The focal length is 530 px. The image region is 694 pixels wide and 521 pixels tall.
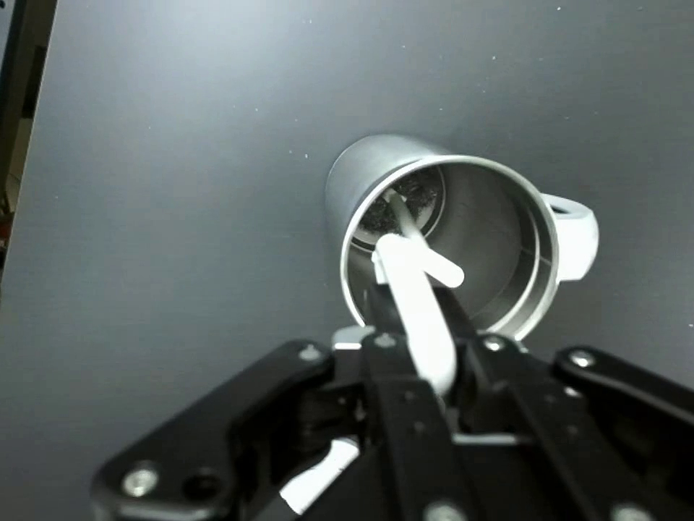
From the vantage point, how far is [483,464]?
9.2 centimetres

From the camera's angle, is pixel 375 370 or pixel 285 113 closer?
pixel 375 370

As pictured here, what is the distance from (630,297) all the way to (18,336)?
527 mm

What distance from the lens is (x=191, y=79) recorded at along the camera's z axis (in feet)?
1.328

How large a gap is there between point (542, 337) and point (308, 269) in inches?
8.27

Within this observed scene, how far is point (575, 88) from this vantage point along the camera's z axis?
0.418m

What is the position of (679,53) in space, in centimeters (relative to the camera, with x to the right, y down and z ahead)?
(24.8, -15.5, 41.6)

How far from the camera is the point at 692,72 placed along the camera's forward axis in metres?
0.420

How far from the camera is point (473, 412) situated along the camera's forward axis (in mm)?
129

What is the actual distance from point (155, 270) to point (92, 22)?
0.197 m

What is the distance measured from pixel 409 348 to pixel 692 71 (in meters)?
0.413

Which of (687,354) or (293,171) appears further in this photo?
(687,354)

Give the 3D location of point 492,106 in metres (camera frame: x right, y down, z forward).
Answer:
(0.112, -0.119, 0.419)

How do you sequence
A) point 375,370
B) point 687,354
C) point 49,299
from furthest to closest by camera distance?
1. point 687,354
2. point 49,299
3. point 375,370

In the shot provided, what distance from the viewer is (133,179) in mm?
421

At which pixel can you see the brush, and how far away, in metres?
(421, 319), 0.145 metres

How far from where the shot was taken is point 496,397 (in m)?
0.110

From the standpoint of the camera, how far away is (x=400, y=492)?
74mm
